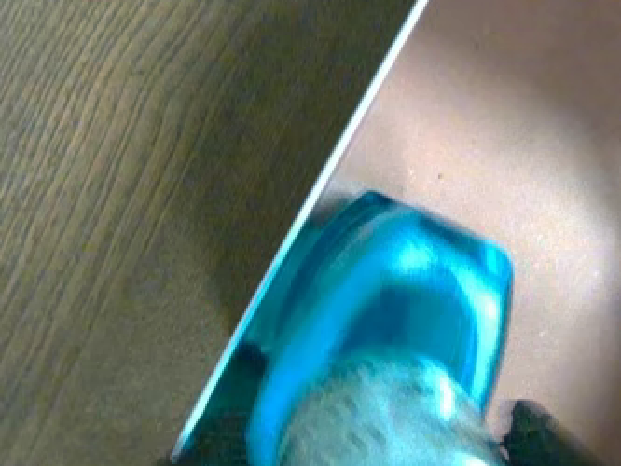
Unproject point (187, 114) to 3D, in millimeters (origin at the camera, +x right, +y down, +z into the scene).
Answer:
(-46, -45, 237)

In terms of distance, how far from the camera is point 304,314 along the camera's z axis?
0.11 m

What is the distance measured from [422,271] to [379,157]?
13.4cm

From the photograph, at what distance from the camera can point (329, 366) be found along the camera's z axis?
102 mm

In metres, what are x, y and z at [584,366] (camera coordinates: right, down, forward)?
(0.111, 0.054, 0.235)

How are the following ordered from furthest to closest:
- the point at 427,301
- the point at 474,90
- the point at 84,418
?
the point at 84,418 > the point at 474,90 > the point at 427,301

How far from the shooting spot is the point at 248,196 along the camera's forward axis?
238 millimetres

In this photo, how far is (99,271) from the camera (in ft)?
0.80

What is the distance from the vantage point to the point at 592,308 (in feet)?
0.76

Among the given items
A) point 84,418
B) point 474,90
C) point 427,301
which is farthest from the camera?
point 84,418

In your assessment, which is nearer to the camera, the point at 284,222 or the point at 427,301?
the point at 427,301

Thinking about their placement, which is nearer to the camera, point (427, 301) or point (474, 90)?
point (427, 301)

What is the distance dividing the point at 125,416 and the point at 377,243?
17.8 centimetres

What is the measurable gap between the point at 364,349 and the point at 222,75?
16.1cm

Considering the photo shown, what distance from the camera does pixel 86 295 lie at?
0.804ft

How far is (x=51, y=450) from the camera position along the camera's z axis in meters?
0.25

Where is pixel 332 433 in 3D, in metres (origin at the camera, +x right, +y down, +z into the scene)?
(0.003, 0.025, 0.075)

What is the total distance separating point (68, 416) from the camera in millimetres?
250

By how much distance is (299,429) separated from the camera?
8.3cm

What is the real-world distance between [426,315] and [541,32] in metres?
0.17

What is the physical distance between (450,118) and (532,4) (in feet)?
0.18

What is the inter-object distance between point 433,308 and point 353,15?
0.527ft

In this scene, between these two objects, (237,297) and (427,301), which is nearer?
(427,301)
